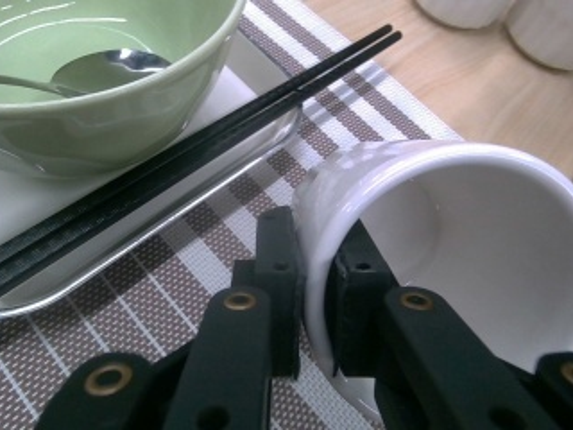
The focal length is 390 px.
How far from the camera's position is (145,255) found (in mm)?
141

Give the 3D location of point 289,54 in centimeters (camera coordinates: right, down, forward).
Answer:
(0.1, -8.5, 20.5)

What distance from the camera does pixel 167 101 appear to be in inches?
4.10

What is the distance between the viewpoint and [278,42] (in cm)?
20.8

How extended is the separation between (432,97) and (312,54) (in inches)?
2.74

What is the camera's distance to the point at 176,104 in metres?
0.111

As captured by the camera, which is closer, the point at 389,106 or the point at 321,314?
the point at 321,314

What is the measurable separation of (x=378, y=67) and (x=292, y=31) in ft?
0.169

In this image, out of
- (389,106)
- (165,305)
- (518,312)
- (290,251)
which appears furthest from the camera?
(389,106)

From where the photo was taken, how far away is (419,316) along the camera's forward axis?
0.067 meters

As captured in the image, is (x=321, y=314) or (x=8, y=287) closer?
(x=321, y=314)

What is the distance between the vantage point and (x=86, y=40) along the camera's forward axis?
0.162 metres

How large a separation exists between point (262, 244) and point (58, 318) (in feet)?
0.278

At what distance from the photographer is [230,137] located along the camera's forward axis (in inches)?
5.97

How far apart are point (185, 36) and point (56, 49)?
0.055m

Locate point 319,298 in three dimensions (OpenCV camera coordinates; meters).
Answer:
(0.007, 0.018, 0.084)

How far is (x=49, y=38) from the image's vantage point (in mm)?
156
